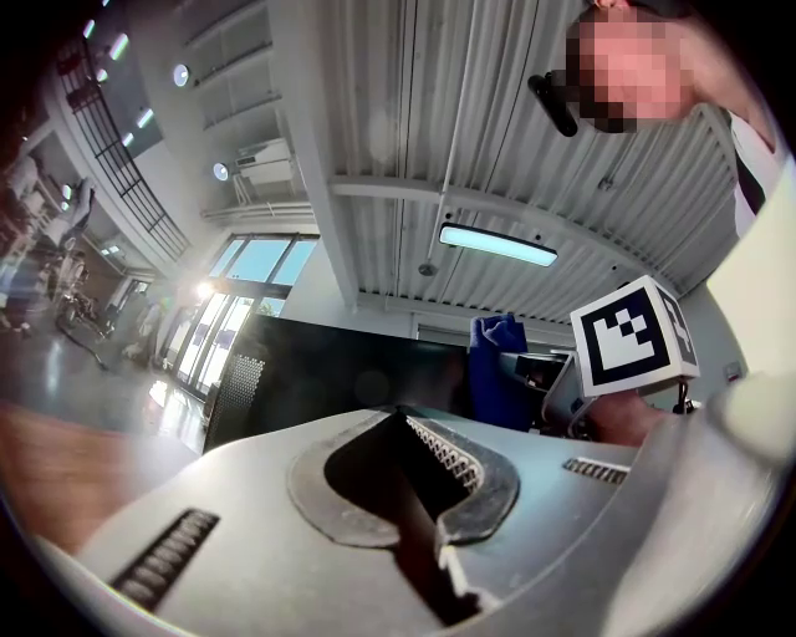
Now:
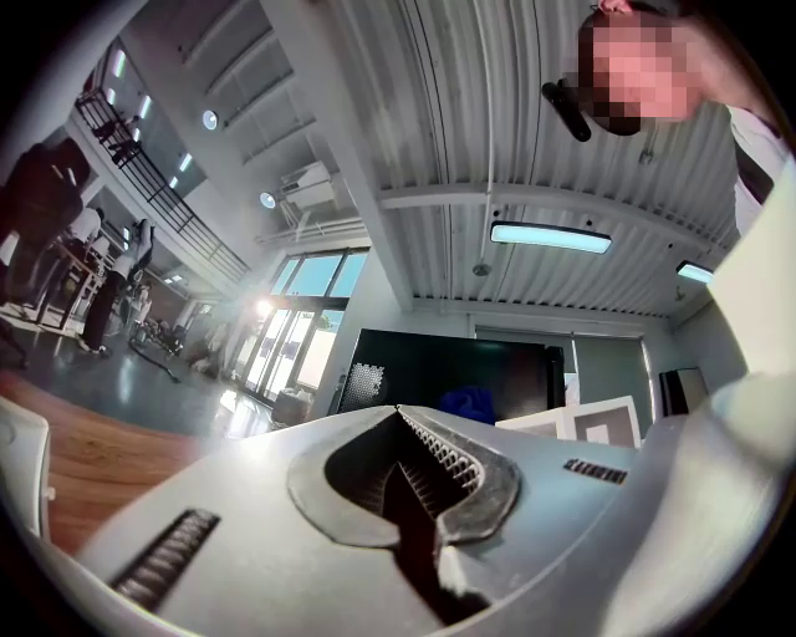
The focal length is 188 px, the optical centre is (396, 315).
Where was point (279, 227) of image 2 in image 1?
[228, 202]
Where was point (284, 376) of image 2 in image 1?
[217, 367]
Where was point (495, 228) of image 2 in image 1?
[445, 229]
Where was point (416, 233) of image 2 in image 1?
[366, 225]
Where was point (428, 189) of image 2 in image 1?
[383, 181]
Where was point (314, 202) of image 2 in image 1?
[268, 180]
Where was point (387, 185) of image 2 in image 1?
[342, 171]
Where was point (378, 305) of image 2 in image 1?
[322, 297]
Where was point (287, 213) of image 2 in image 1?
[240, 188]
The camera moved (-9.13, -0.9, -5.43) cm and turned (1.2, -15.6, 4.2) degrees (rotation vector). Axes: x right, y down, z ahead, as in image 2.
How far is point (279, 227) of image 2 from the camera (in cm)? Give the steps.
Match in image 1: (228, 202)
Lens distortion: too large to triangulate
Depth by eye ≈ 593.0 cm
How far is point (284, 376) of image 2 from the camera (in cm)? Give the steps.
Match in image 1: (217, 367)
Lens distortion: too large to triangulate
Depth by eye ≈ 376.4 cm
